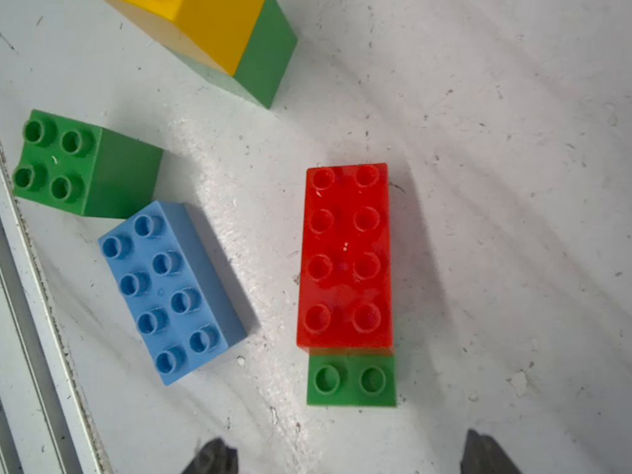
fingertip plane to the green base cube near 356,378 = 45 mm
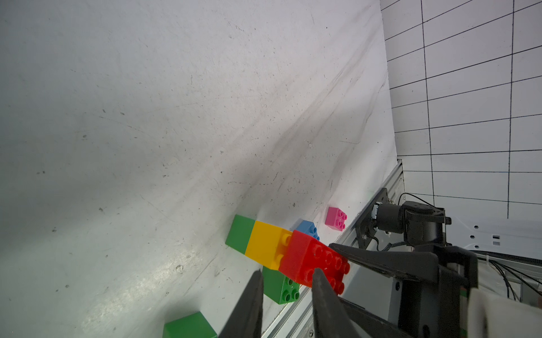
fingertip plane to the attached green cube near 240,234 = 82 mm
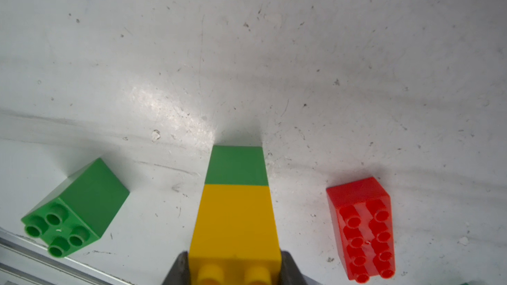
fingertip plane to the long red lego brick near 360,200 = 47 mm
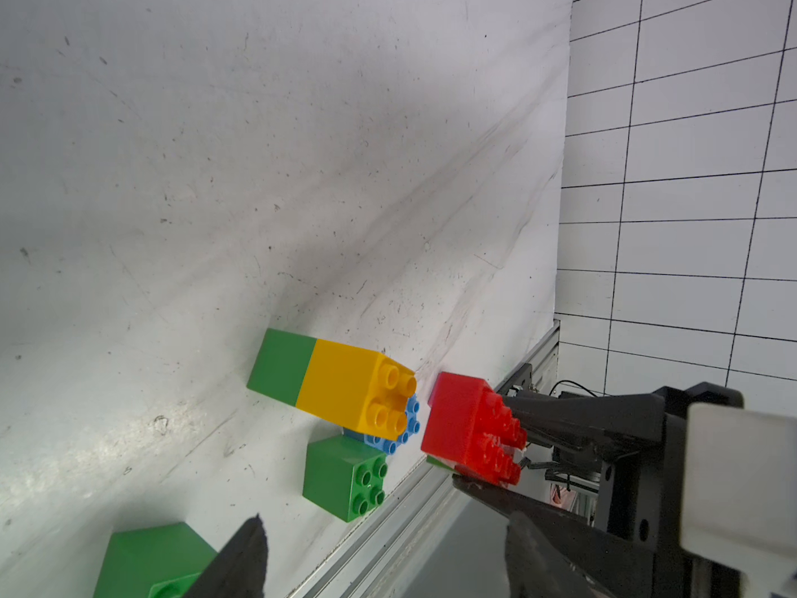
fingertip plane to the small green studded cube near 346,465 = 97 mm
